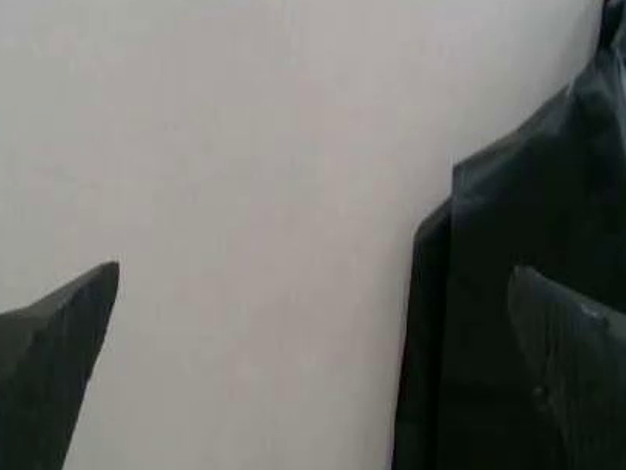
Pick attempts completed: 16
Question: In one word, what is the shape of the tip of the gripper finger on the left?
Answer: Pointed

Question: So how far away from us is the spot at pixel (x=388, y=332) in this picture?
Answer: 18.3 inches.

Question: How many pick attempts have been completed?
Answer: A total of 16 pick attempts have been completed.

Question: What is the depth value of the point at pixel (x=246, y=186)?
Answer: 17.2 inches.

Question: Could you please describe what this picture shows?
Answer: The picture shows the dark fingers of a gripper in front of a plain, pale surface, with a black, slightly shiny, sheet-like material on the right side.

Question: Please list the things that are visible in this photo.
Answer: Two dark gripper fingers, a pale plain surface and a black sheet-like material are visible.

